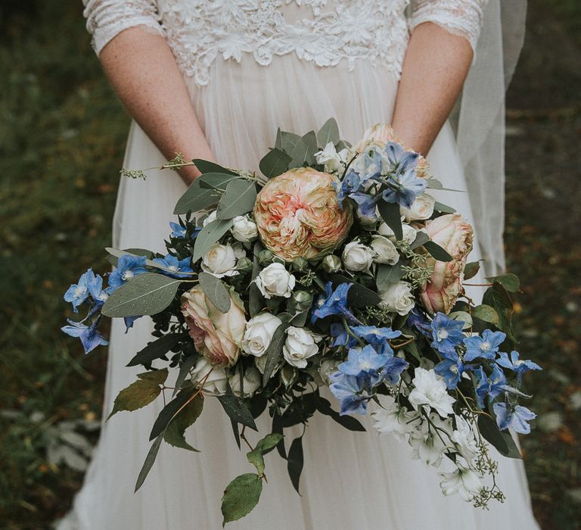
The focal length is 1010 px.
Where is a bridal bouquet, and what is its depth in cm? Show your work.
Pixel: (320, 312)
Opposite edges: (89, 270), (535, 369)
Apparent size = √((535 - 89)² + (369 - 270)²) = 457 px
True size ≈ 43.1 cm
Distance from the camera = focal length × true size / apparent size = 1010 × 43.1 / 457 = 95.3 cm
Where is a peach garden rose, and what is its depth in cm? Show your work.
Pixel: (447, 270)
Opposite edges: (436, 312), (455, 213)
Apparent size = √((455 - 436)² + (312 - 213)²) = 101 px
True size ≈ 9.5 cm
Distance from the camera = focal length × true size / apparent size = 1010 × 9.5 / 101 = 95.0 cm
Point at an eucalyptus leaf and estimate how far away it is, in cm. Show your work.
Pixel: (141, 296)
Opposite edges: (101, 310), (183, 280)
Apparent size = √((183 - 101)² + (310 - 280)²) = 87 px
True size ≈ 8.0 cm
Distance from the camera = focal length × true size / apparent size = 1010 × 8.0 / 87 = 92.9 cm
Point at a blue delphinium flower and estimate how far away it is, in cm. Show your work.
Pixel: (402, 176)
Opposite edges: (398, 144), (407, 207)
Apparent size = √((407 - 398)² + (207 - 144)²) = 64 px
True size ≈ 5.7 cm
Distance from the camera = focal length × true size / apparent size = 1010 × 5.7 / 64 = 90.0 cm
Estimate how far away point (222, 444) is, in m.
1.241
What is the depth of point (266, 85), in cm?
120.4
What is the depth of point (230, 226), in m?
0.966
